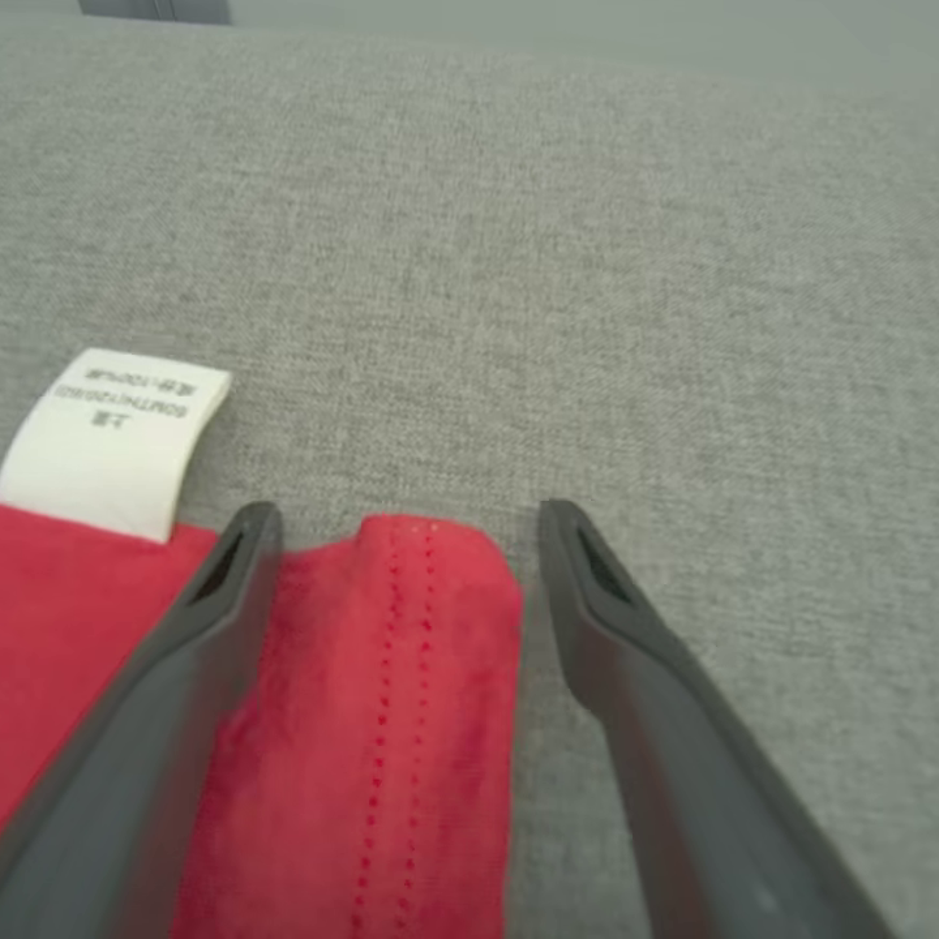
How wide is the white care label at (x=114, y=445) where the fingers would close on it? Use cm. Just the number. 2.7
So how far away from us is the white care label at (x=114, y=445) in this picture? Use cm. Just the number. 9.7
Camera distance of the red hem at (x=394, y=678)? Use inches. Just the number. 3.4
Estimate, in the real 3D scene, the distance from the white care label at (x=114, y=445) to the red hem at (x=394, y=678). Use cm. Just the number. 5.4
